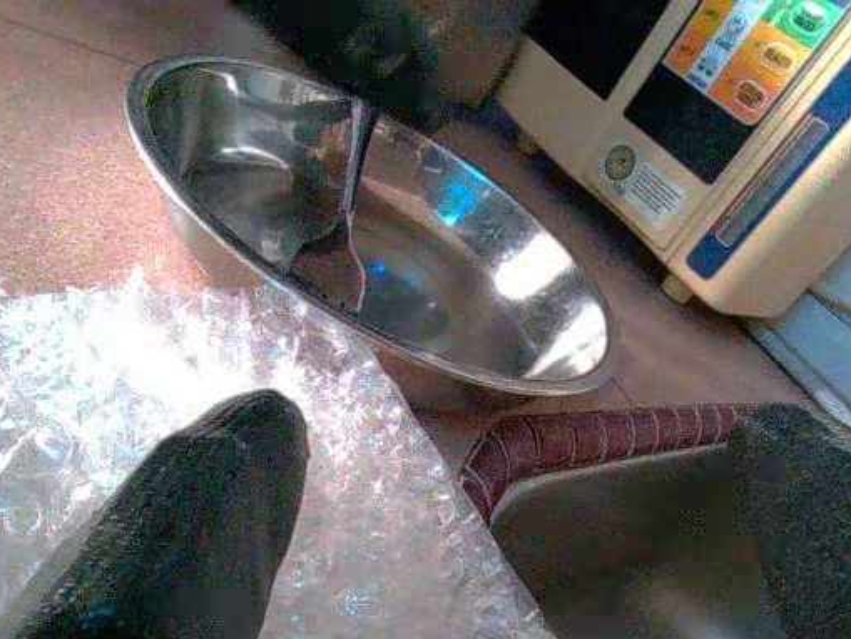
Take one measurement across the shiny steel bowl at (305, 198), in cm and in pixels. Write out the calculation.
Physical size ≈ 14.9 cm
Edges: (130, 89), (603, 383)
Size in pixels = sqrt((603 - 130)^2 + (383 - 89)^2) = 557 px
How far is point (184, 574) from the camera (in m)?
0.07
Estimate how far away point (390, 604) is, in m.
0.10
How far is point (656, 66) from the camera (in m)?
0.36
